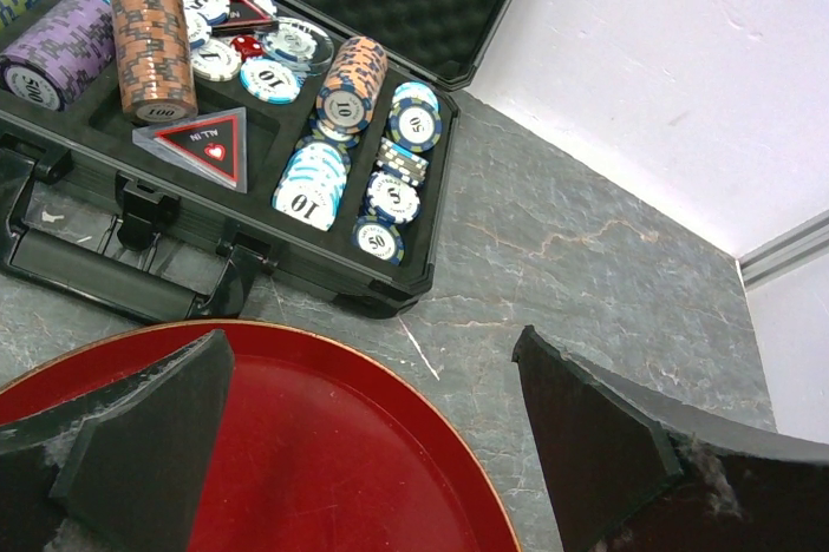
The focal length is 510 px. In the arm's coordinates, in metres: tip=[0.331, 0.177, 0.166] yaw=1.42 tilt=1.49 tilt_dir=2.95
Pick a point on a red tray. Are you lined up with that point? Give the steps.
Red tray: at (353, 472)
Spot straight below the gripper: (258, 467)
Gap right in the image ≈ 0.053 m
Gap up in the image ≈ 0.002 m
Image right, in the arm's axes = (cos(yaw), sin(yaw)) = (cos(1.42), sin(1.42)) = (0.150, 0.989)
Image up, in the arm's axes = (-sin(yaw), cos(yaw)) = (-0.989, 0.150)
Move = gap right × image right + gap up × image up = 0.053 × (0.150, 0.989) + 0.002 × (-0.989, 0.150) = (0.006, 0.053) m
Target = tip + move = (0.331, 0.177) + (0.006, 0.053) = (0.337, 0.230) m
Distance to move = √(0.006² + 0.053²) = 0.053 m
Lined up (within 0.02 m)? 0.053 ≥ 0.02, so no
